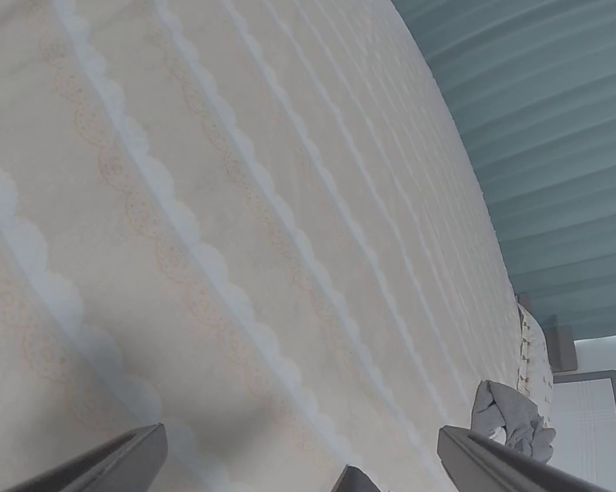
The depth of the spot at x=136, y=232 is 14 centimetres.
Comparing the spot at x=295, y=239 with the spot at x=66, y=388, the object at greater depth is the spot at x=295, y=239.
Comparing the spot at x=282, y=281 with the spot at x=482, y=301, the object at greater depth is the spot at x=482, y=301.
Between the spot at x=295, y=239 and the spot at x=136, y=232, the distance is 12 centimetres.
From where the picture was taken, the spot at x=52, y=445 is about 8 centimetres away.
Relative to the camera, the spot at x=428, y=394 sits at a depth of 33 centimetres.
